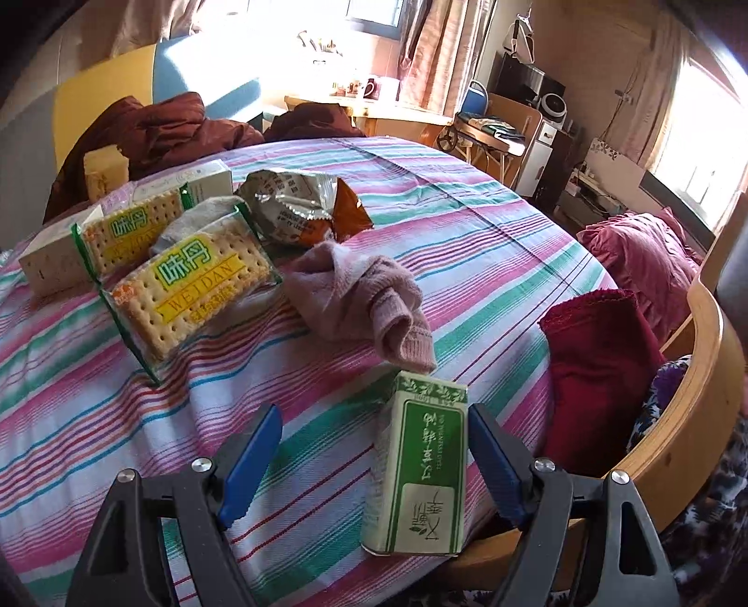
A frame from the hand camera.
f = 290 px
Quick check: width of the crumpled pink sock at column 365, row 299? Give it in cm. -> Probably around 4.5cm.
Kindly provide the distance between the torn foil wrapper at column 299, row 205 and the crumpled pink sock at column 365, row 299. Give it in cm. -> About 8.4cm, straight-line.
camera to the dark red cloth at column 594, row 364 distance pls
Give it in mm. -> Its depth is about 134mm.
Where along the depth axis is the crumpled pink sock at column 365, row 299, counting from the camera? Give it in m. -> Estimated at 0.130m.
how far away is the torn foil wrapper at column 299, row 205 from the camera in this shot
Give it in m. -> Somewhere near 0.164m.
